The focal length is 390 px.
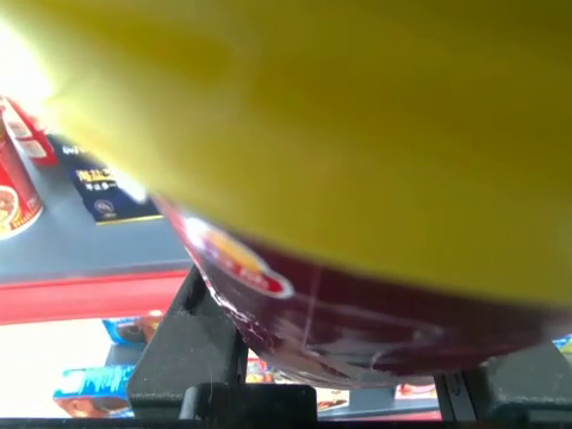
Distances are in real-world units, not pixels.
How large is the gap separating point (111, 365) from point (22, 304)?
29.9 centimetres

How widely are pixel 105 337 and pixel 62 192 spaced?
14.06 inches

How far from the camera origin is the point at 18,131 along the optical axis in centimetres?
40.6

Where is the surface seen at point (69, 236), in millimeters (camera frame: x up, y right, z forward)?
(-20, -193, 363)

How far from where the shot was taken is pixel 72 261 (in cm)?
34.1

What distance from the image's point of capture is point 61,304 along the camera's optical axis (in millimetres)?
341

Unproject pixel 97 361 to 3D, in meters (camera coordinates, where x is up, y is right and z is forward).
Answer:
(-0.235, -0.300, 0.642)

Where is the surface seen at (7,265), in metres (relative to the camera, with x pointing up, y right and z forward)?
(-0.043, -0.236, 0.346)

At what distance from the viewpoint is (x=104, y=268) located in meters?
0.34

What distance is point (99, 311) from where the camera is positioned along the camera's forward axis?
0.34m

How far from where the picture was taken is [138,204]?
0.36m

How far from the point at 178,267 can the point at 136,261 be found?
3.6cm

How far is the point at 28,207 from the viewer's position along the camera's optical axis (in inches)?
14.63

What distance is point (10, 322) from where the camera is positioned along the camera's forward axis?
1.131ft

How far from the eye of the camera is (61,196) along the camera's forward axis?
0.40 metres
